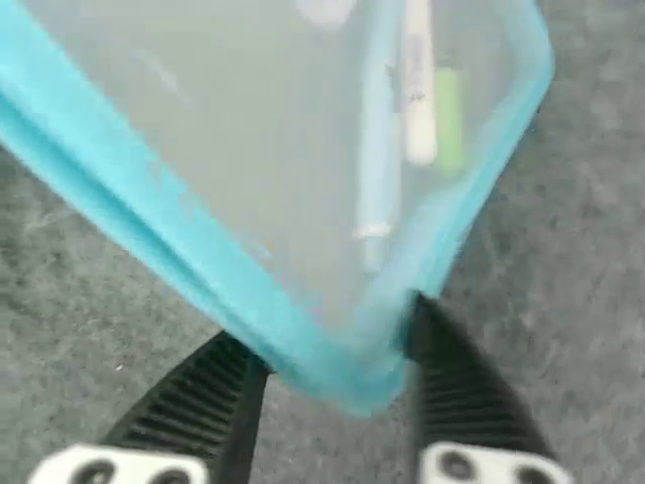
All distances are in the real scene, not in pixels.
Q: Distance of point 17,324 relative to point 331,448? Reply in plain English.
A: Around 149 mm, point to point.
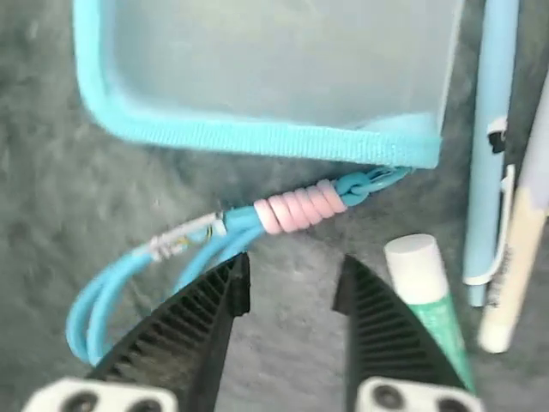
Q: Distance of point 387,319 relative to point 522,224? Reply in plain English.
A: Around 86 mm, point to point.
